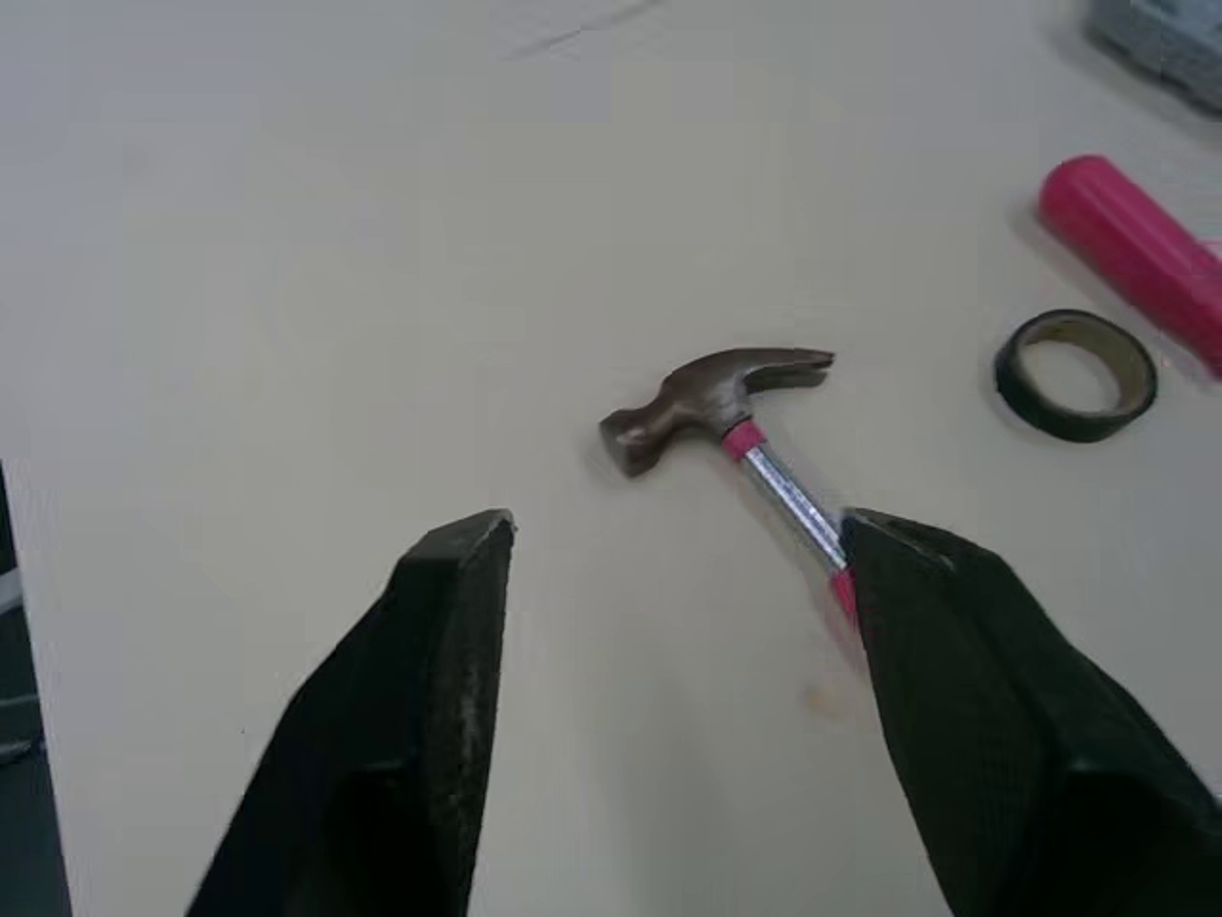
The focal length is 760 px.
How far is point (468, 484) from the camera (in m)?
0.239
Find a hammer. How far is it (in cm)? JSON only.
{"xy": [701, 400], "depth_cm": 23.0}
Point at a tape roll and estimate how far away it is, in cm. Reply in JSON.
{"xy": [1066, 325], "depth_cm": 24.1}
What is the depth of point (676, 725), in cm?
20.7
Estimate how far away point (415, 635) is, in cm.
6.7
